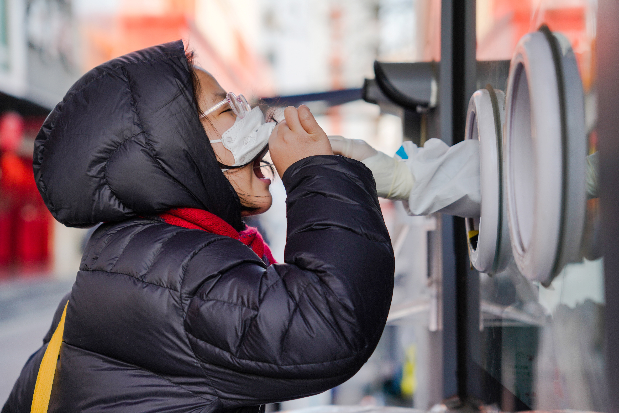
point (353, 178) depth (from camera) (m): 0.69
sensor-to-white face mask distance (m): 0.83
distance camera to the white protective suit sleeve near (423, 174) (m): 0.78
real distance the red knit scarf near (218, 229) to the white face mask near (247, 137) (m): 0.16
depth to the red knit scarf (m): 0.76
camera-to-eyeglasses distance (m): 0.83
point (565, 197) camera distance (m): 0.50
